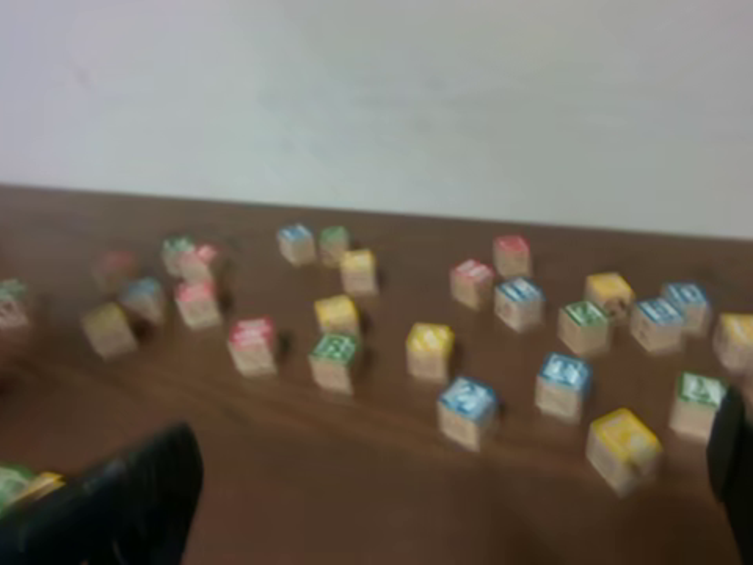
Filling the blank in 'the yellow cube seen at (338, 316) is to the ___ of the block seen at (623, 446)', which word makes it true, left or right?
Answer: Left
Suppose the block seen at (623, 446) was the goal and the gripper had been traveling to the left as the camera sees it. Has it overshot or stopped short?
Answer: Overshot
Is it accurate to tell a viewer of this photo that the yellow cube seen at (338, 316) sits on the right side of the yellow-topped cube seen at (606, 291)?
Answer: No
